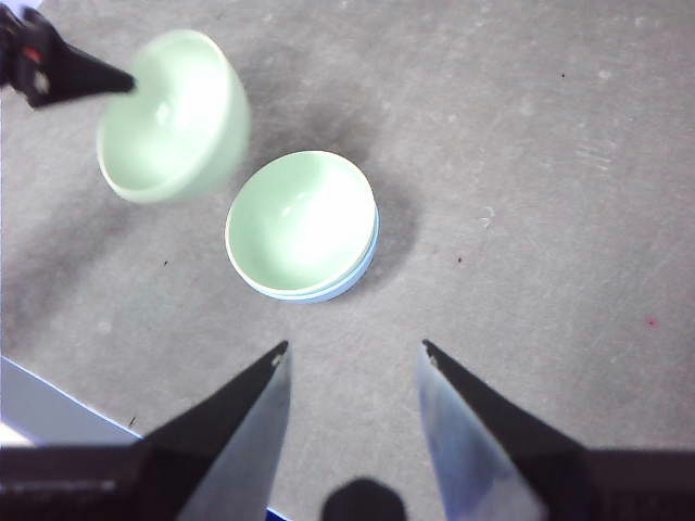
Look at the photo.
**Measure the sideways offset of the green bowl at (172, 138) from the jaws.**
left: 6.6 inches

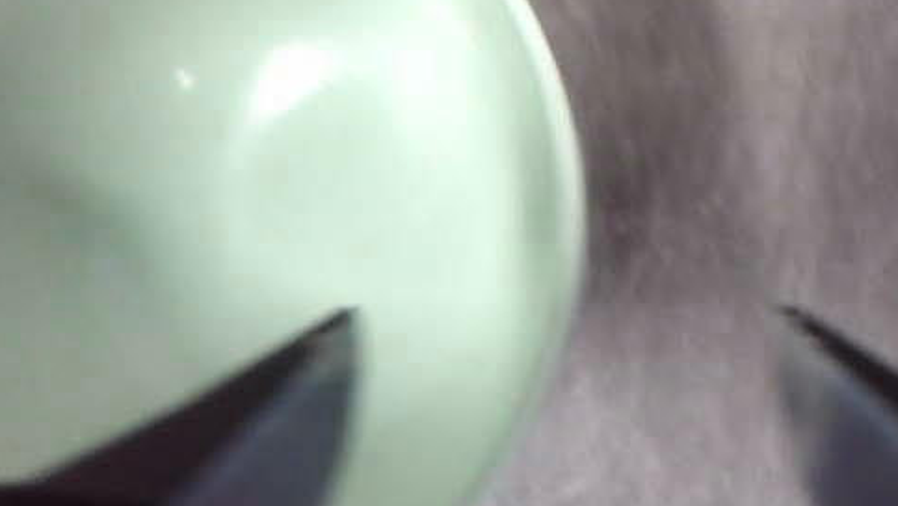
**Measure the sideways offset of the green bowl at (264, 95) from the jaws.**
left: 2.8 inches

